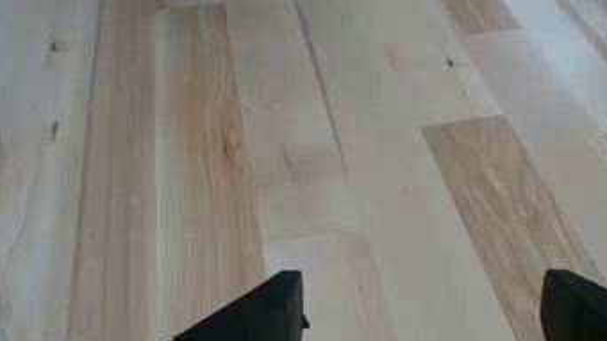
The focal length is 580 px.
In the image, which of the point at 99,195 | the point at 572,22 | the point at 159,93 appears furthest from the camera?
the point at 572,22

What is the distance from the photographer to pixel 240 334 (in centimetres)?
7.8

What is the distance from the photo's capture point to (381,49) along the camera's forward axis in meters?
0.347

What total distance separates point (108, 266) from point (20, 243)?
4.3cm

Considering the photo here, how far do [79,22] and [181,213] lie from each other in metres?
0.183

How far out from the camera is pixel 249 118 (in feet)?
1.013

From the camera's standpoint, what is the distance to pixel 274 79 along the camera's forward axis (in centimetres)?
33.1

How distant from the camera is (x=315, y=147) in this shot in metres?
0.290

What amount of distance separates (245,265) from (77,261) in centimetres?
7.0

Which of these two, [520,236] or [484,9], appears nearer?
[520,236]

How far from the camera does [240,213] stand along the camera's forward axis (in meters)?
0.263

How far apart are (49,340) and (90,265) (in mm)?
35

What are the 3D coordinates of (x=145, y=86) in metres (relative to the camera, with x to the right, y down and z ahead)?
(-0.086, -0.046, 0.334)

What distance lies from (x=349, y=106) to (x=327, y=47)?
0.183 ft

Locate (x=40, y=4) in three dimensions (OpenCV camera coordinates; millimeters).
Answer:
(-169, -107, 402)

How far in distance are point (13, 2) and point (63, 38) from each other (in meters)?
0.063

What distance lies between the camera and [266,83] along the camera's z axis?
32.9cm

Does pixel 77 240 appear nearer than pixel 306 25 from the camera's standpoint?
Yes

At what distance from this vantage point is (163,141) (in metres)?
0.301

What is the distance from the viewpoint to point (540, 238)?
24.1cm

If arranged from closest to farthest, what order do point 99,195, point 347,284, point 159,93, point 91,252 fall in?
point 347,284
point 91,252
point 99,195
point 159,93

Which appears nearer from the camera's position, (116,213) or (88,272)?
(88,272)

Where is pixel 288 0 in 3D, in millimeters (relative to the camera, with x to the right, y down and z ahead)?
(-9, -111, 390)
